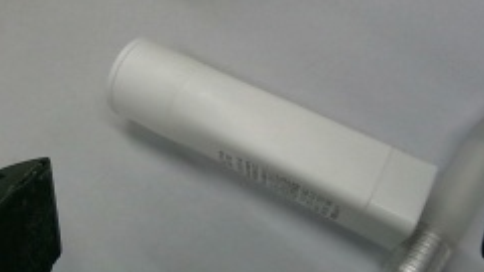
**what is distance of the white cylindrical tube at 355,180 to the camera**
about 10.3 centimetres

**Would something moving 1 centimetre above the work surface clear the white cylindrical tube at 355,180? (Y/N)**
N

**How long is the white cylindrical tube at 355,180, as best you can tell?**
about 8.6 centimetres

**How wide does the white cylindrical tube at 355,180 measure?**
about 2.3 centimetres

